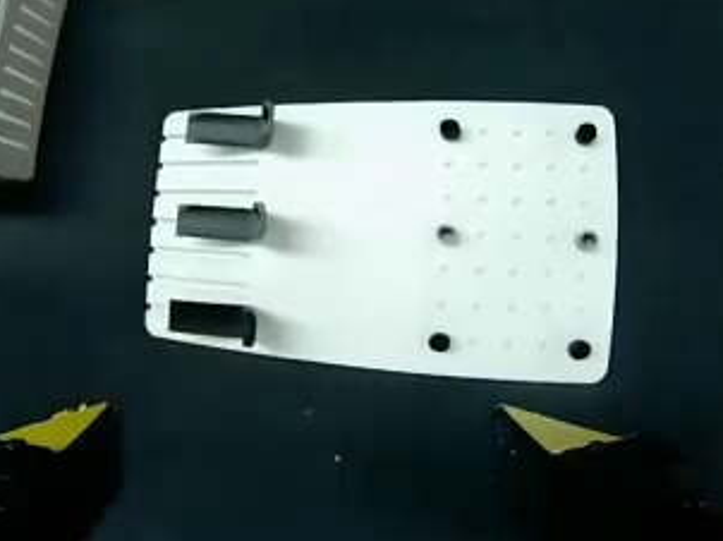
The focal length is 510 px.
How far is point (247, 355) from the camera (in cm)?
32.1
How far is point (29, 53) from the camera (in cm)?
39.0
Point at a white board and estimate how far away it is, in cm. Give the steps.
Position in the image: (410, 242)
Opposite edges: (377, 367), (389, 104)
Apparent span = √((389 - 377)² + (367 - 104)²) = 263 px
Real span ≈ 15.7 cm
Depth = focal length · real span / apparent span = 510 · 15.7 / 263 = 30.4 cm
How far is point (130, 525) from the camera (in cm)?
34.2
